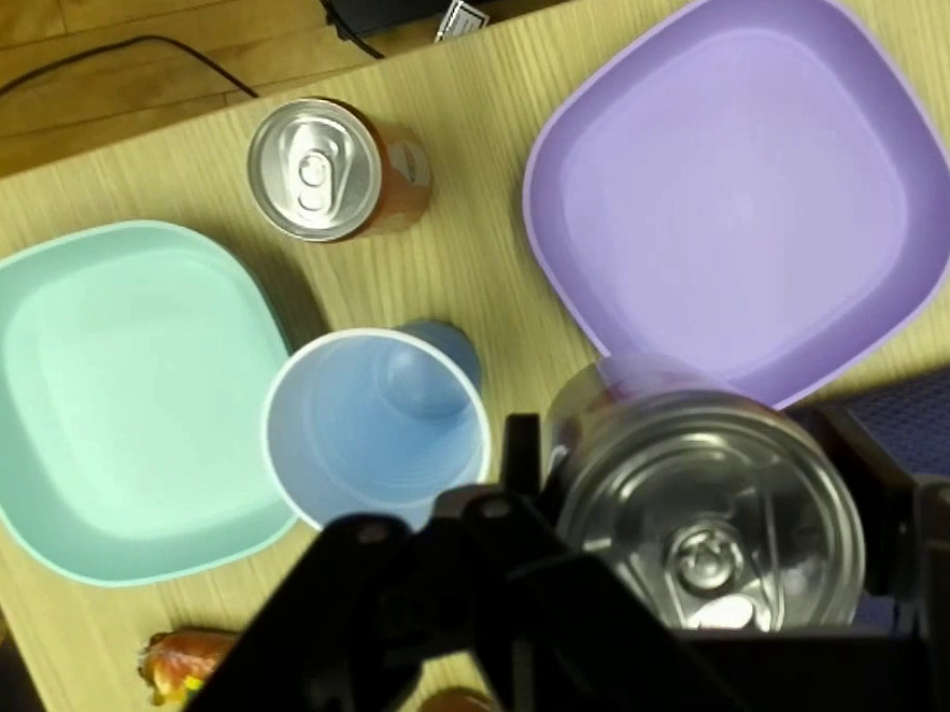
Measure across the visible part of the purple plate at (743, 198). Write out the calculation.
True size ≈ 18.3 cm
Opposite edges: (577, 320), (907, 86)
Apparent size = √((907 - 577)² + (320 - 86)²) = 405 px
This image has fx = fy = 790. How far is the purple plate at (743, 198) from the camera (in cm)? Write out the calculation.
Depth = focal length × true size / apparent size = 790 × 18.3 / 405 = 35.7 cm
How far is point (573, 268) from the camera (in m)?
0.40
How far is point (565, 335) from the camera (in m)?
0.42
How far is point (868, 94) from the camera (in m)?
0.37
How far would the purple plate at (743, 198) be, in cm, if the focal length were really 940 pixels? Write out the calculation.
Depth = focal length × true size / apparent size = 940 × 18.3 / 405 = 42.5 cm
